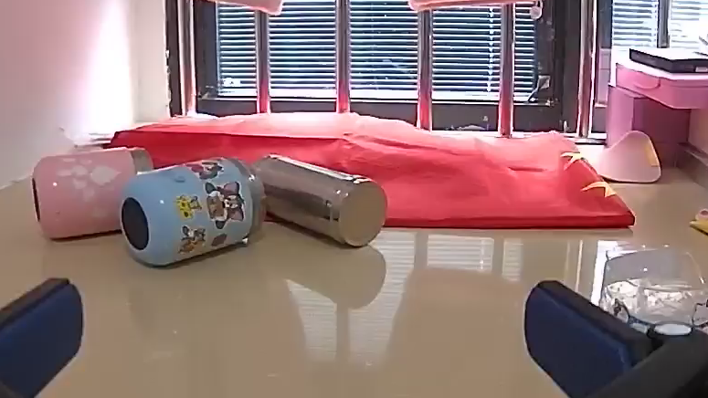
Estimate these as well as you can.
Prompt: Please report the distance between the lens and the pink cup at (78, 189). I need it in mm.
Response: 622 millimeters

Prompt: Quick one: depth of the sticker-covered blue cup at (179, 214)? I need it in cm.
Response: 55.6 centimeters

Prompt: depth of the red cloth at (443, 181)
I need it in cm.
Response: 79.4 centimeters

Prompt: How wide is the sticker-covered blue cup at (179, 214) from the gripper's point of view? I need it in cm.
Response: 8.1 centimeters

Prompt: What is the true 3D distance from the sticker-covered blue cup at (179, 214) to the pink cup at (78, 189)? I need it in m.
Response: 0.131 meters

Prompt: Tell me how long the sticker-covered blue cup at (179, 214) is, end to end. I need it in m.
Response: 0.130 meters

